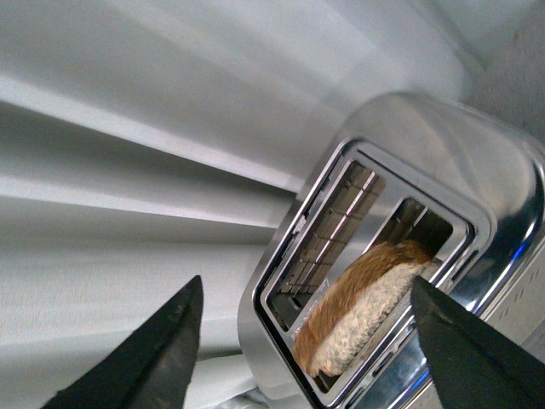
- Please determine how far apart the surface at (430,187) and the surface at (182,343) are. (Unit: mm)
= 168
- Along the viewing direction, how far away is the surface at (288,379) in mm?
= 253
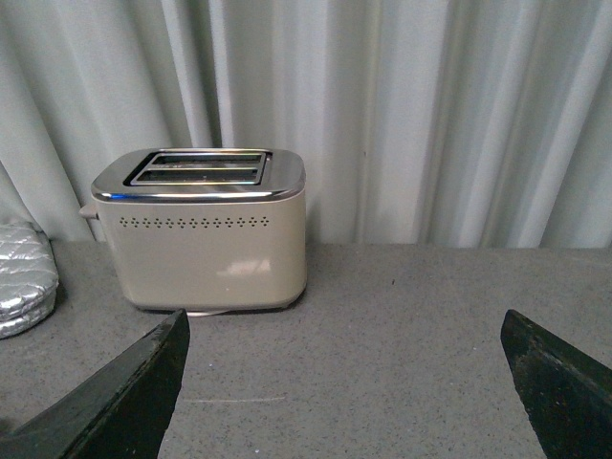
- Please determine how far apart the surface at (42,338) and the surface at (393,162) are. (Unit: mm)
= 553
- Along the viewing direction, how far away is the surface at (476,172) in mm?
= 602
